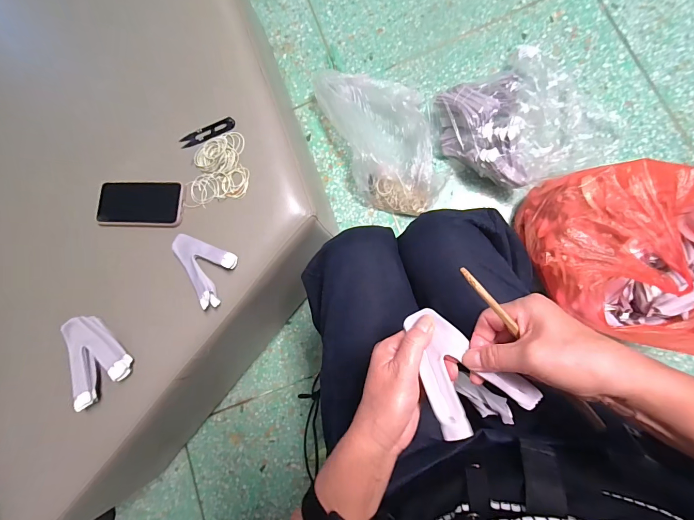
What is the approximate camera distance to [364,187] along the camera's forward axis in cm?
88.4

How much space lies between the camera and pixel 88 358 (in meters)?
0.539

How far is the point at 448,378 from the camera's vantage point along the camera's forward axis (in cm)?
30.8

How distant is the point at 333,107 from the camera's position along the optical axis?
34.39 inches

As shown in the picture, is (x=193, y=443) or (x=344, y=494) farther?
(x=193, y=443)

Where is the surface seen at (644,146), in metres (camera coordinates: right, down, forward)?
(0.738, -0.284, 0.852)

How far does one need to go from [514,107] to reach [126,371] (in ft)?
3.240

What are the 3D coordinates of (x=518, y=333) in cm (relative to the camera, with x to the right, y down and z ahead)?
(13.8, 5.9, 28.0)

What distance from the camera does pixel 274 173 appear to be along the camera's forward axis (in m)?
0.587

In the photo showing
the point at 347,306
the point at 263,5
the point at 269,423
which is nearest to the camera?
the point at 347,306

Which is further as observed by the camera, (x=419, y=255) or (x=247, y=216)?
(x=247, y=216)

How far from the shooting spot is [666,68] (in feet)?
2.861

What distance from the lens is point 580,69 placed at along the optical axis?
893 mm

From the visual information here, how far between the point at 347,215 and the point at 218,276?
0.456 m

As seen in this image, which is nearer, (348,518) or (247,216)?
(348,518)

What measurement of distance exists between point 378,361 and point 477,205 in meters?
0.677

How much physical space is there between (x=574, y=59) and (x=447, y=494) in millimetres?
1065

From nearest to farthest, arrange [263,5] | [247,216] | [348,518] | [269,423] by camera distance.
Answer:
[348,518], [247,216], [269,423], [263,5]

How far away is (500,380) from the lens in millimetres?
296

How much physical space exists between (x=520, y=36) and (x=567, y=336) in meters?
1.000

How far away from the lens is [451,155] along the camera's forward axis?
870 mm

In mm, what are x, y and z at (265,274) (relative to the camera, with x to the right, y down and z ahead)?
(-135, 24, 578)

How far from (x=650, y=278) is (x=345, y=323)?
584mm
